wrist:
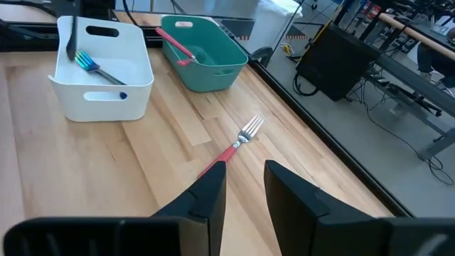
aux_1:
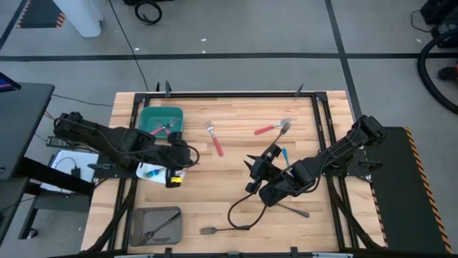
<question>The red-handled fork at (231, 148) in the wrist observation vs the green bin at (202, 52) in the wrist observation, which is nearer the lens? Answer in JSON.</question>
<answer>{"result": "red-handled fork"}</answer>
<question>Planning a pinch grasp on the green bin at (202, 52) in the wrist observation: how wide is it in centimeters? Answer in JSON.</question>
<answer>{"result_cm": 22.6}</answer>
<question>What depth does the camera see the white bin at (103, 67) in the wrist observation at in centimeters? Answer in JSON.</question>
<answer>{"result_cm": 45.9}</answer>
